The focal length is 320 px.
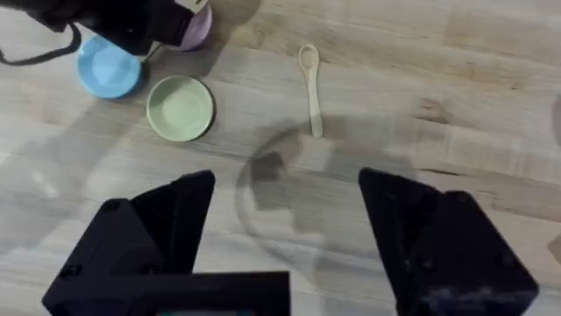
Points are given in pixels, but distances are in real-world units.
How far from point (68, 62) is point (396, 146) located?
41.4cm

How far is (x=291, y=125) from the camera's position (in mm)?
391

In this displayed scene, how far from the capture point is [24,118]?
398mm

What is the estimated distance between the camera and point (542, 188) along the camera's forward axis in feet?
1.27

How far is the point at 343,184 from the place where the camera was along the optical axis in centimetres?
39.3

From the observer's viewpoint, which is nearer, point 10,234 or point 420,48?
point 420,48

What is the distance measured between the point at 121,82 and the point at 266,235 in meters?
0.26

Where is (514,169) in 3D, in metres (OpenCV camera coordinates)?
(0.279, 0.020, 0.386)

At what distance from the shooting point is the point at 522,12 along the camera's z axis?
0.38 m

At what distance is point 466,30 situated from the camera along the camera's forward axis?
1.246 ft

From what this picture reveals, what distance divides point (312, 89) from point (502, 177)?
254 millimetres

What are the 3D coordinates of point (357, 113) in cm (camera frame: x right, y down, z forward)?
(8.8, -4.8, 38.8)

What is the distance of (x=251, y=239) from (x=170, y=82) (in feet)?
0.70

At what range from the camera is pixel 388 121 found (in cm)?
38.7

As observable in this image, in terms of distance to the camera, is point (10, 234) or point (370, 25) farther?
point (10, 234)

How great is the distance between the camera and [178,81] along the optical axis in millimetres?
382

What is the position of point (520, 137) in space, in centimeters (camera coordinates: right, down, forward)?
(28.4, -1.9, 38.4)

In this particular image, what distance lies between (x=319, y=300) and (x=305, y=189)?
14.2 cm

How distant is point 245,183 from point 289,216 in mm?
67

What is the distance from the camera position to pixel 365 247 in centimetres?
39.6
